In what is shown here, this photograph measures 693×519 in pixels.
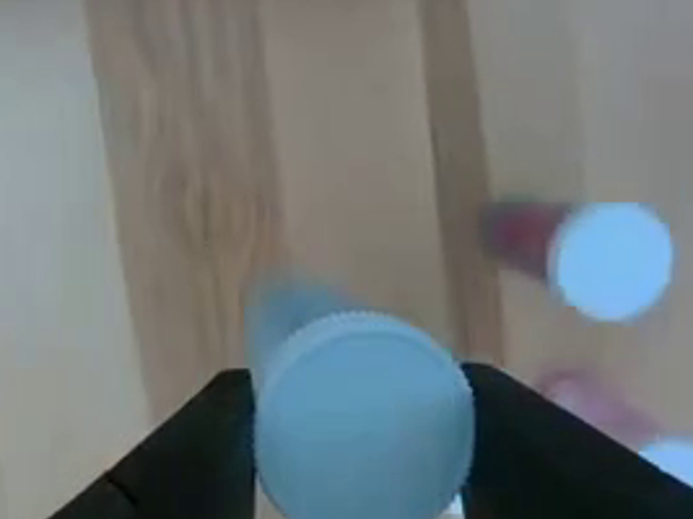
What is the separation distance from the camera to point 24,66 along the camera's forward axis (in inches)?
8.53

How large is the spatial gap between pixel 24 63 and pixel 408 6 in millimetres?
104

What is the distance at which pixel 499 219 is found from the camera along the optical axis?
0.242 m

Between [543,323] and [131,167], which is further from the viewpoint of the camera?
[543,323]

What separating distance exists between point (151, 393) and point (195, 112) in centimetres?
8.0

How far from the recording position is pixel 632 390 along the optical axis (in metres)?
0.258

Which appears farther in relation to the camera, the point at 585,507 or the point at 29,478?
the point at 29,478

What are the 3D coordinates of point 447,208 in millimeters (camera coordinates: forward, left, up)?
(241, -28, 14)

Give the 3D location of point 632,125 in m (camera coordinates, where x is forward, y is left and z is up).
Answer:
(0.246, -0.080, 0.038)

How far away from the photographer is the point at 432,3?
23.2 centimetres

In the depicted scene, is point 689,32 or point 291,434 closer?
point 291,434

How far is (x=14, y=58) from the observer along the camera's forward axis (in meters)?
0.216

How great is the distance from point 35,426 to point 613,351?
169 mm

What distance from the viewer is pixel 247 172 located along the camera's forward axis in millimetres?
230

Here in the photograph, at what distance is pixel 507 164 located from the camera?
24.2 cm

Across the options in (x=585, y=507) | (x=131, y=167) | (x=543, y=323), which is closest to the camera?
(x=585, y=507)

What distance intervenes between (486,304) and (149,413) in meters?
0.102

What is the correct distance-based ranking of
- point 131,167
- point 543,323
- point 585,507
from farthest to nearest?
point 543,323, point 131,167, point 585,507

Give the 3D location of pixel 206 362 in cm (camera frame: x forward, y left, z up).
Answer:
(23.6, 4.0, -2.9)

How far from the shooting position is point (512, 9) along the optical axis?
236mm

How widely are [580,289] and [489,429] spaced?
102mm

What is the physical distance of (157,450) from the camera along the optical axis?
0.258 feet

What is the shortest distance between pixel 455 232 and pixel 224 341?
0.237 feet
